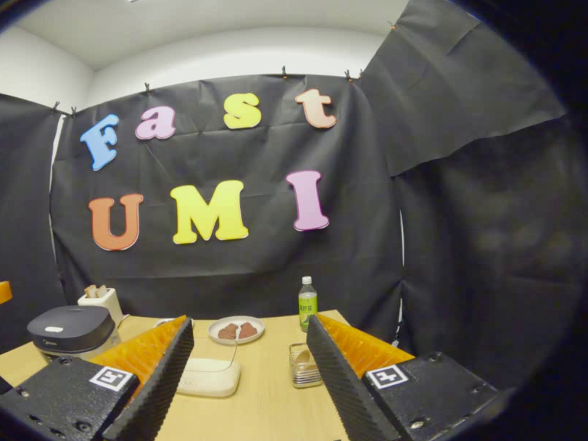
depth of the spot at pixel (365, 129)
Answer in mm. Answer in a sentence.

The spot at pixel (365, 129) lies at roughly 1152 mm from the camera.

is the spot at pixel (276, 207) nearer to camera compared to the spot at pixel (284, 328)

no

Please give distance of the spot at pixel (119, 230) from the spot at pixel (349, 159). Answer in mm. Answer in a sentence.

The actual distance between the spot at pixel (119, 230) and the spot at pixel (349, 159) is close to 1200 mm.

which one is more distant the spot at pixel (140, 271) or the spot at pixel (349, 159)
Answer in a sentence.

Seen from the camera, of the spot at pixel (140, 271) and the spot at pixel (349, 159) the further one is the spot at pixel (349, 159).

Give the depth of the spot at pixel (254, 242) relative to the camera. Answer in mm. Answer in a sentence.

The depth at the spot at pixel (254, 242) is 1025 mm.

